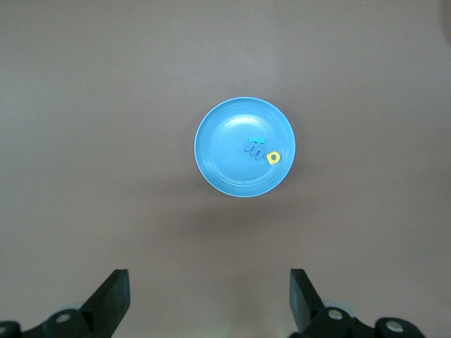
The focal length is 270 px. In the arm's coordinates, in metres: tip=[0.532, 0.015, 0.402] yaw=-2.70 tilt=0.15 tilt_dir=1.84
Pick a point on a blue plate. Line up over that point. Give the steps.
Blue plate: pixel (228, 151)
Where the gripper would land: (227, 157)
Error right in the picture: about 0.003 m
Error up in the picture: about 0.011 m
Picture right, in the arm's axes = (cos(yaw), sin(yaw)) = (cos(-2.70), sin(-2.70)) = (-0.904, -0.427)
Picture up, in the arm's axes = (-sin(yaw), cos(yaw)) = (0.427, -0.904)
Move = error right * picture right + error up * picture up = 0.003 * (-0.904, -0.427) + 0.011 * (0.427, -0.904) = (0.002, -0.011) m
Target = tip + move = (0.532, 0.015) + (0.002, -0.011) = (0.534, 0.004) m
Distance to move = sqrt(0.002^2 + (-0.011)^2) = 0.011 m
Lined up already (within 0.02 m)? 0.011 < 0.02, so yes
